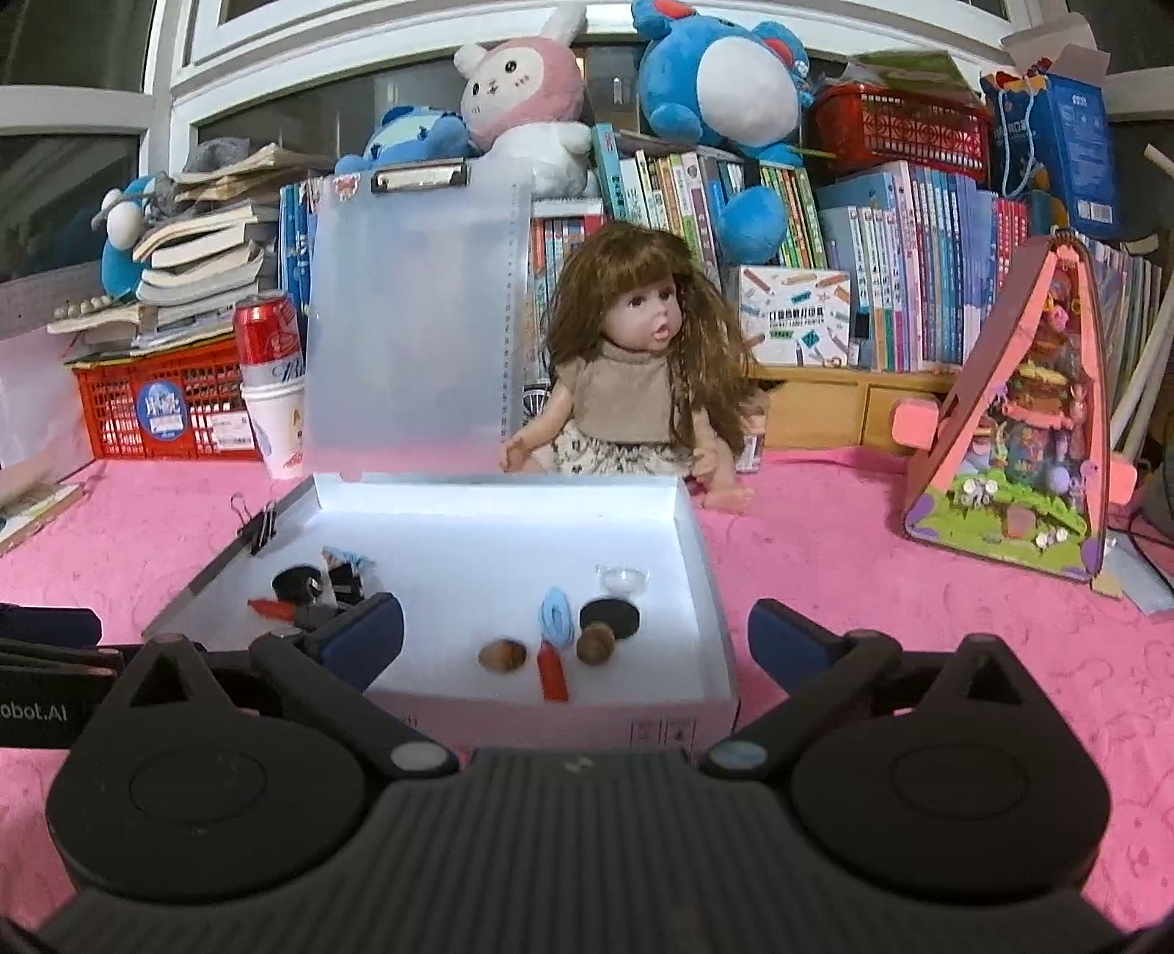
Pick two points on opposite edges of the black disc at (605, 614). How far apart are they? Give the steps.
Real span ≈ 3.3 cm
Edge pixels: (581, 609), (639, 623)
Apparent span = √((639 − 581)² + (623 − 609)²) = 60 px
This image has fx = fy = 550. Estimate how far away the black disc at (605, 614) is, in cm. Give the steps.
Depth = focal length × real span / apparent span = 550 × 3.3 / 60 = 30.2 cm
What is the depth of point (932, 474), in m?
0.335
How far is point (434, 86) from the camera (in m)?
0.608
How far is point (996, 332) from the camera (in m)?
0.311
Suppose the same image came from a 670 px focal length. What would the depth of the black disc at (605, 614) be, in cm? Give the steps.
Depth = focal length × real span / apparent span = 670 × 3.3 / 60 = 36.9 cm
